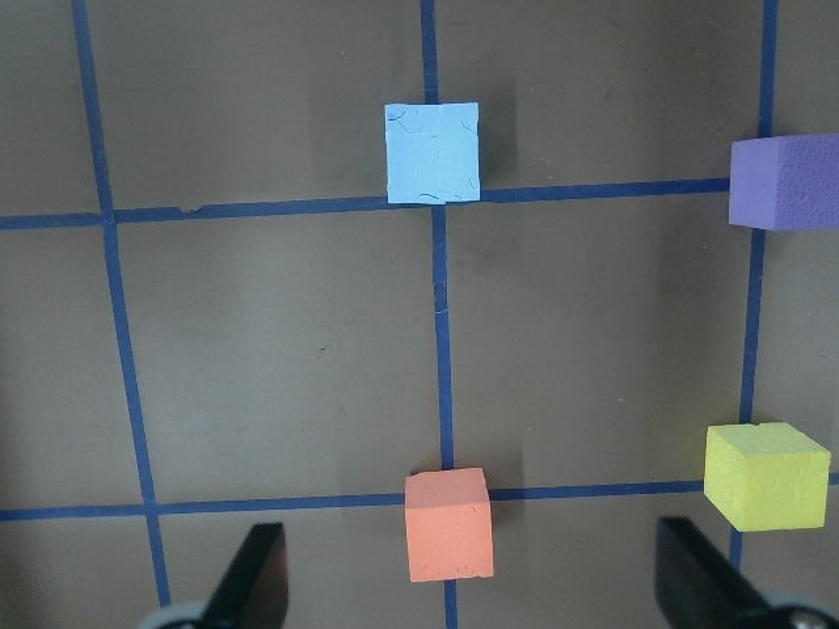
Laterally, the pale blue foam cube lies away from the gripper tips by 0.006m to the left.
Going by the hand-eye camera, the hand must shift toward the pale blue foam cube up.
Moving straight along its axis, the tool tip reaches the level of the pale blue foam cube after 0.238m.
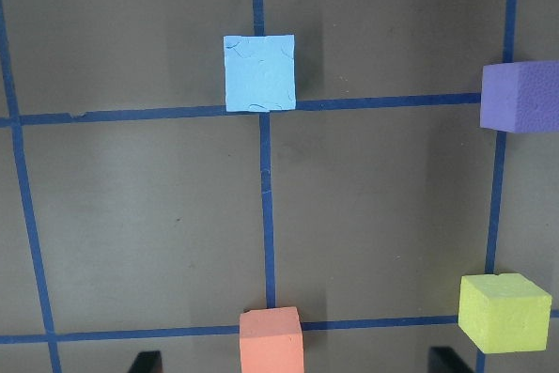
Laterally, the pale blue foam cube lies away from the gripper tips by 0.013m to the left.
Going by the hand-eye camera, the hand must shift toward the pale blue foam cube up.
Moving straight along its axis, the tool tip reaches the level of the pale blue foam cube after 0.218m.
